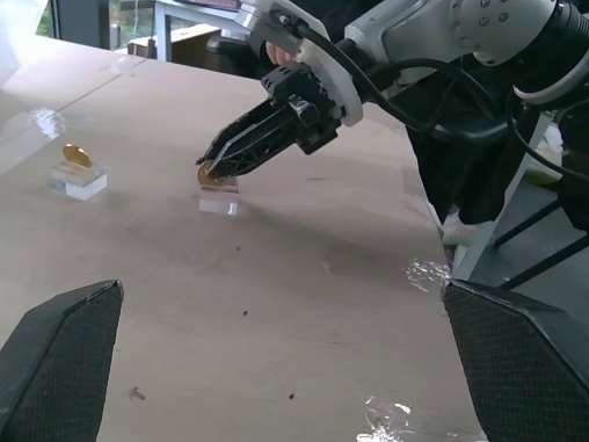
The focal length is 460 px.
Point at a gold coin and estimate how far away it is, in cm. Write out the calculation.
Location: (74, 154)
Endpoints: (62, 150), (91, 160)
Apparent size = sqrt((91 - 62)**2 + (160 - 150)**2) = 31 px
Physical size ~ 2.3 cm
Distance = focal length * physical size / apparent size = 460 * 2.3 / 31 = 34.1 cm
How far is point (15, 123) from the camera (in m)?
0.445
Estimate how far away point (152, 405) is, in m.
0.205
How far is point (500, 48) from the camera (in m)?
0.300
